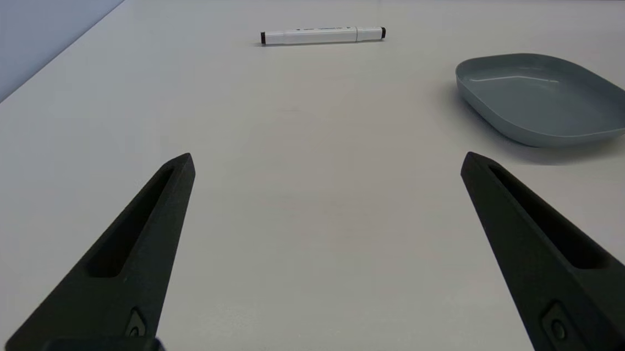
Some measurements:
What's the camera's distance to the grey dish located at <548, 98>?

337 millimeters.

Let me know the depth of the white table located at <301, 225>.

224 millimeters.

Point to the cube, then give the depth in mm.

I can't tell, because I don't see any cube.

